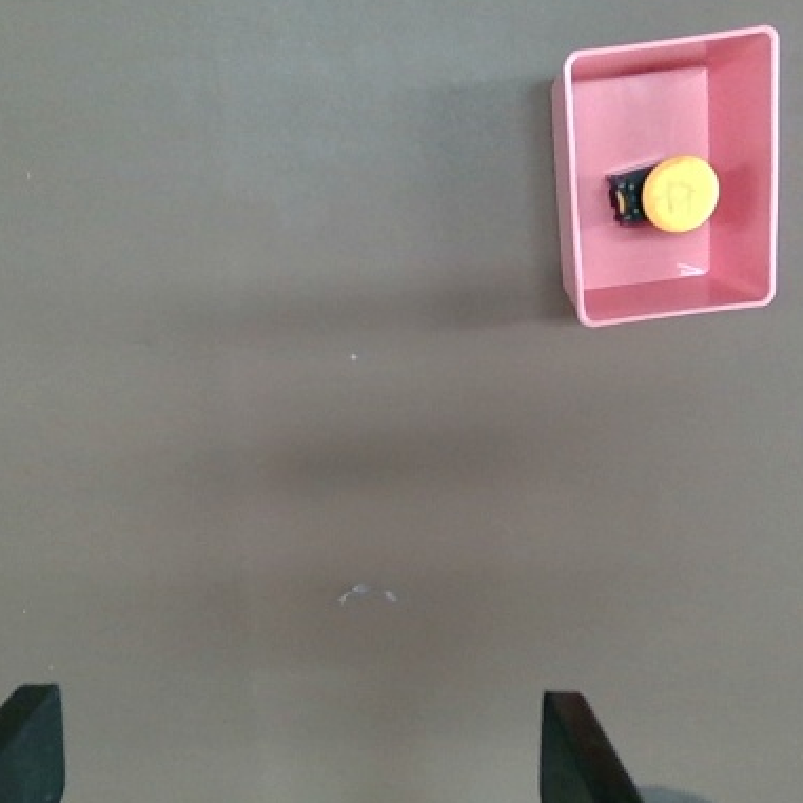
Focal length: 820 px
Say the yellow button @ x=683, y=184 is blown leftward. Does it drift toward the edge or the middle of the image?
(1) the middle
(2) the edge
1
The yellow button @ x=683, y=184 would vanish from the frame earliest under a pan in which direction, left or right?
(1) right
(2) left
2
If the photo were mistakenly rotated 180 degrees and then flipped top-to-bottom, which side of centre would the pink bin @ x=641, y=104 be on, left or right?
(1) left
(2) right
1
